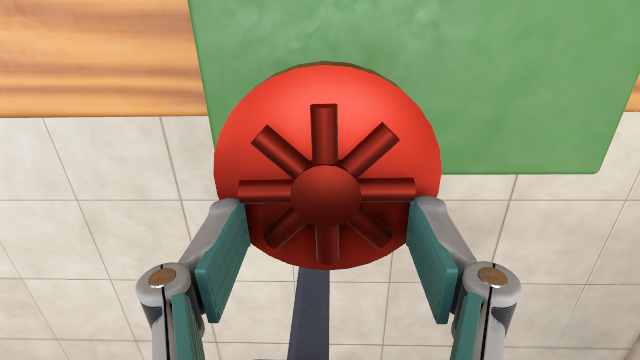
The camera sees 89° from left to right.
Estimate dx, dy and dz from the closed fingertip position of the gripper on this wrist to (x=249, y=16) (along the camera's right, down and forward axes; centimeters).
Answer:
(-7.5, -19.0, 19.9)

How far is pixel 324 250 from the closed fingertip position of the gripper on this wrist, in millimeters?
10

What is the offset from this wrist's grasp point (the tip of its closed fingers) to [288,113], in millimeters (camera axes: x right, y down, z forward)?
(-14, -47, -14)

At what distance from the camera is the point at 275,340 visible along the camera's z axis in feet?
6.386

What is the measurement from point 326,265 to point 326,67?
9.1 centimetres

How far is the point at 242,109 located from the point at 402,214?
3.10 inches

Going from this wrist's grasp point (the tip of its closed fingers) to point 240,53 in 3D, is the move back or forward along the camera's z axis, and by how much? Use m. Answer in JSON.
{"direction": "forward", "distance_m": 0.215}

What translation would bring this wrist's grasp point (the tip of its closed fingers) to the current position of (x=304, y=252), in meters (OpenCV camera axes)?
(-0.010, 0.011, 0.016)

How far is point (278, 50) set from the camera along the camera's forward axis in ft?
1.139

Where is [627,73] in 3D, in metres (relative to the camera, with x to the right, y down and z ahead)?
(0.327, -0.113, 0.346)

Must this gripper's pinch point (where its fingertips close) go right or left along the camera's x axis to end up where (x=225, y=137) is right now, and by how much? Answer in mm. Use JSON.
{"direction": "left", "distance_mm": 40}

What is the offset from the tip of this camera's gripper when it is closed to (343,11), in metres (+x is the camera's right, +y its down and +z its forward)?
(0.021, -0.192, 0.194)

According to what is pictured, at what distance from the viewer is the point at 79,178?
1478 mm

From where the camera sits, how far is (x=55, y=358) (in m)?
2.098

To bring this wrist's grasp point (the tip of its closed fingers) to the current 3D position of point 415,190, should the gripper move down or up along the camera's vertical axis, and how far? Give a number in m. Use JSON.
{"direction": "up", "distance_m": 0.018}

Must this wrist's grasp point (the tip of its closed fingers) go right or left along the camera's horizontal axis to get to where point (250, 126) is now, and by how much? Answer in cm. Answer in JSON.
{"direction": "left", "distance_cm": 2.9}

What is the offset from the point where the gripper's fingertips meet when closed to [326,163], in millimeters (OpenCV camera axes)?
(0, -28, -12)

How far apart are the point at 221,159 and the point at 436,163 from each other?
0.288ft

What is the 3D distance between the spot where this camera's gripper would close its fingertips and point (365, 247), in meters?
0.024

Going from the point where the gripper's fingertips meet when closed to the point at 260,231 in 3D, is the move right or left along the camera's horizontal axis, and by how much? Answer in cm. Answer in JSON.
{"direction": "left", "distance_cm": 2.9}
